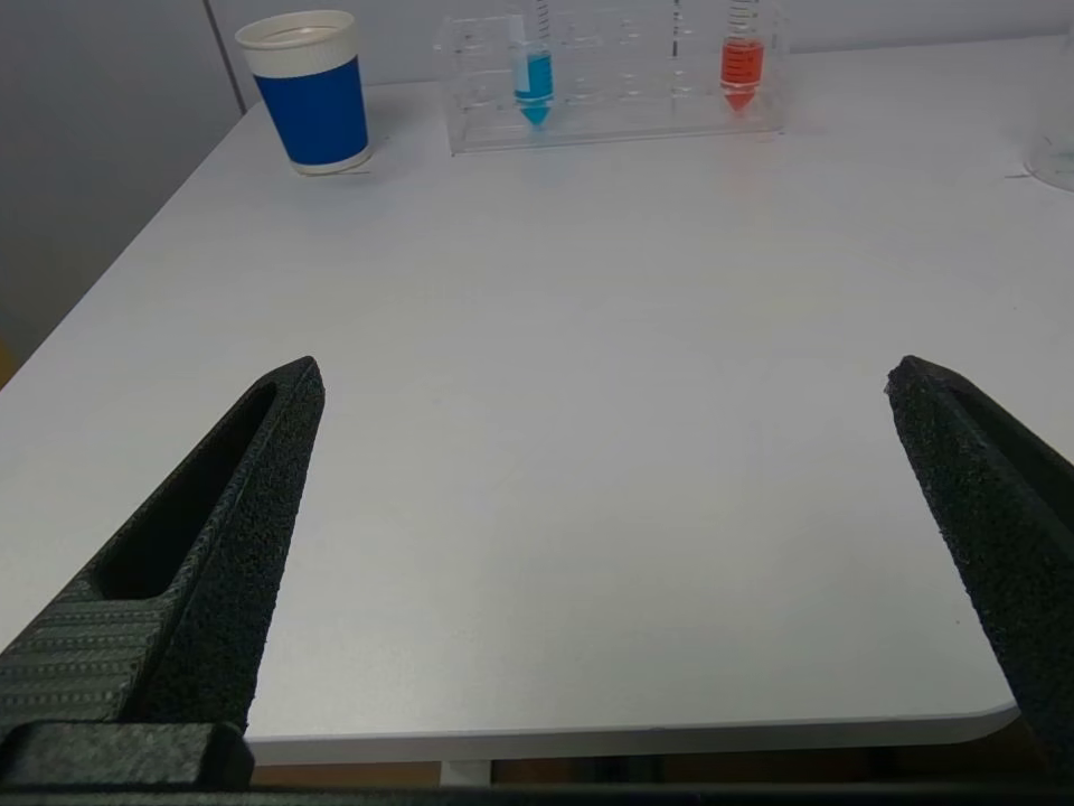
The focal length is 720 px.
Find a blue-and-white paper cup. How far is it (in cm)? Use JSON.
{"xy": [301, 46], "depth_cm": 45.8}
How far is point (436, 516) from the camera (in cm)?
27.4
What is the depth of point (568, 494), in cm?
27.7
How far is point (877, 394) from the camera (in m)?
0.306
